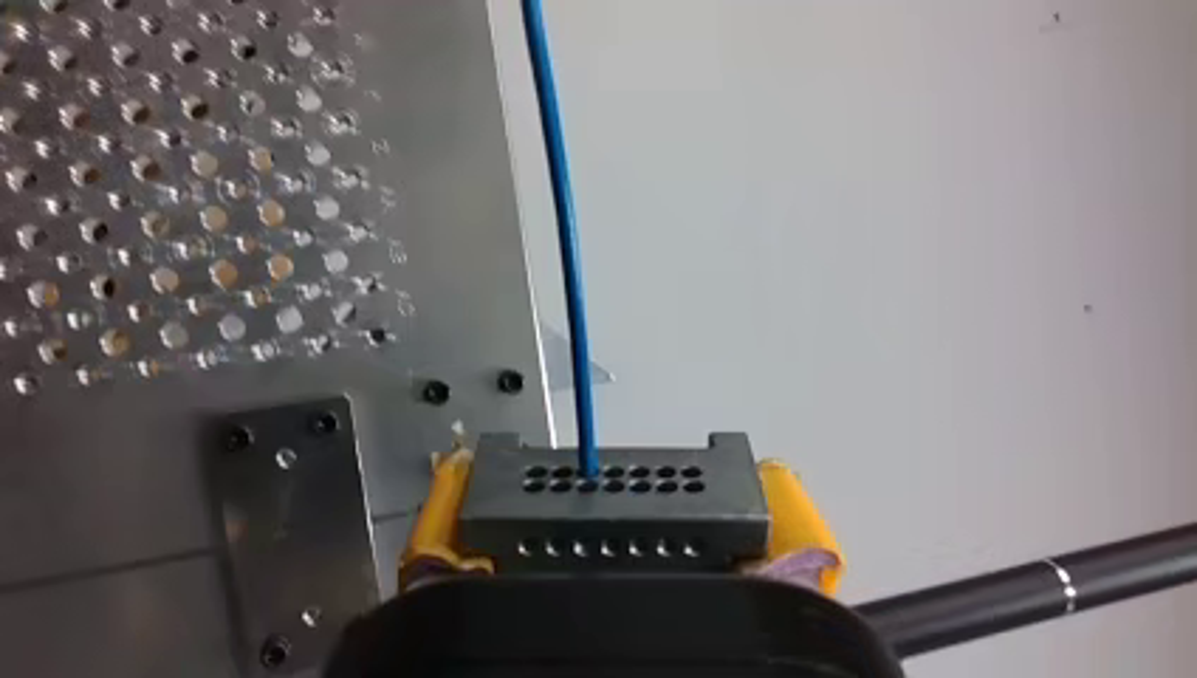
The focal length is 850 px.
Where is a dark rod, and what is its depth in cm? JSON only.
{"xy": [1048, 580], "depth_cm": 43.9}
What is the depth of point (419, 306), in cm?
33.1
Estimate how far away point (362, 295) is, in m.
0.326
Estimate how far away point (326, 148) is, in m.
0.321
